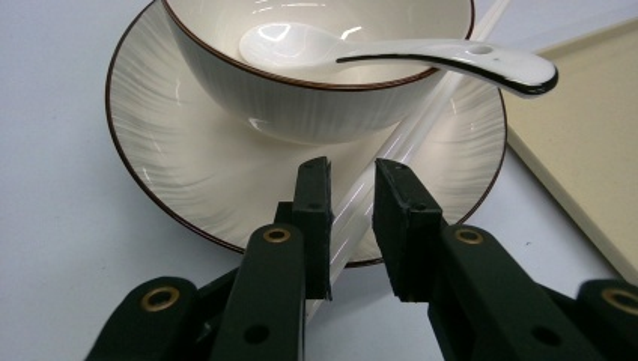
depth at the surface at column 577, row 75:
21.8 cm.
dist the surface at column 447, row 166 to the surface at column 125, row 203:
15.2 cm.
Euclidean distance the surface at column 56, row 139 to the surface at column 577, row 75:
31.0 cm.
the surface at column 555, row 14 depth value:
25.6 cm.
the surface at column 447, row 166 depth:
16.1 cm.
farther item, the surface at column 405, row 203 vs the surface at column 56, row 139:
The surface at column 56, row 139.
